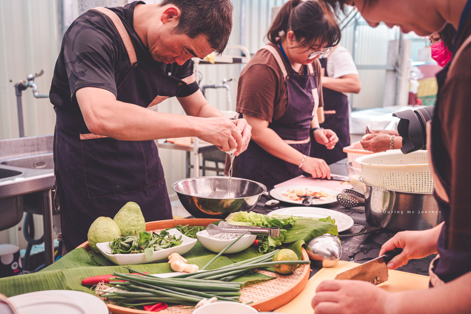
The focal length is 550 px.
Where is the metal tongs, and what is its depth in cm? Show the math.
Pixel: (242, 229)
Edge pixels: (206, 227), (279, 231)
Size in the image = √((279 - 206)² + (231 - 227)²) = 73 px
Physical size ≈ 18.7 cm
Distance from the camera = focal length × physical size / size in the image = 550 × 18.7 / 73 = 140.9 cm
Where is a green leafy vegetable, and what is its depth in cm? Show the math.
Pixel: (286, 227)
Edge pixels: (225, 219), (337, 231)
Size in the image = √((337 - 225)² + (231 - 219)²) = 113 px
Physical size ≈ 29.7 cm
Distance from the camera = focal length × physical size / size in the image = 550 × 29.7 / 113 = 144.6 cm
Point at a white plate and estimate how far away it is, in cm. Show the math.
Pixel: (142, 256)
Edge pixels: (104, 256), (195, 242)
Size in the image = √((195 - 104)² + (256 - 242)²) = 92 px
Physical size ≈ 22.2 cm
Distance from the camera = focal length × physical size / size in the image = 550 × 22.2 / 92 = 132.7 cm
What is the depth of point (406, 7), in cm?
97.5
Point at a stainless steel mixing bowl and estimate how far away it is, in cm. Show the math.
Pixel: (217, 195)
Edge pixels: (179, 195), (266, 190)
Size in the image = √((266 - 179)² + (195 - 190)²) = 87 px
Physical size ≈ 26.4 cm
Distance from the camera = focal length × physical size / size in the image = 550 × 26.4 / 87 = 166.9 cm
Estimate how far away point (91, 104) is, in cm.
147.0
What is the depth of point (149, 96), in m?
1.824
